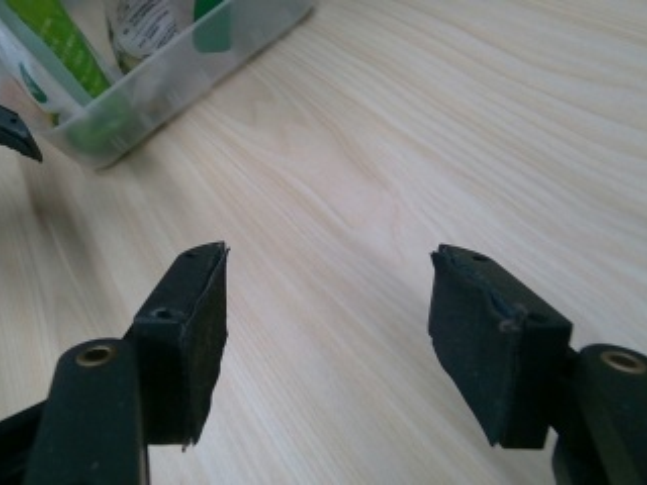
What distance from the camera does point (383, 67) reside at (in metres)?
0.281

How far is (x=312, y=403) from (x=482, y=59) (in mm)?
212

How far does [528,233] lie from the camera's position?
201 mm

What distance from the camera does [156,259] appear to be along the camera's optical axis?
25.6 centimetres

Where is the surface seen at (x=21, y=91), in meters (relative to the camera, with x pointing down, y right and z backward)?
(-0.114, -0.228, -0.312)

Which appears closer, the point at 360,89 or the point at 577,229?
the point at 577,229

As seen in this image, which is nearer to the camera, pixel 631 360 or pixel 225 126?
pixel 631 360

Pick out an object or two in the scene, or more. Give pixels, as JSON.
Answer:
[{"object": "clear plastic bin", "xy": [193, 69]}]

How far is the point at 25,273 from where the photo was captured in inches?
11.11

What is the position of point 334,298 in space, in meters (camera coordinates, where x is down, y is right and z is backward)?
(0.027, 0.005, -0.211)

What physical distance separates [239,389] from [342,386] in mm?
49

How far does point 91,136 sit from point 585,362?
0.980 feet

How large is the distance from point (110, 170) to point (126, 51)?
8.6 centimetres

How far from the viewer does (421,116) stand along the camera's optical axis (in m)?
0.253

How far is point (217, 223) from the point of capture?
25.6 centimetres

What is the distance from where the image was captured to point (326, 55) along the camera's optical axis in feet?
0.995

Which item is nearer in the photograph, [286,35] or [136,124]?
[136,124]

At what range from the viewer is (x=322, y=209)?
24.0cm
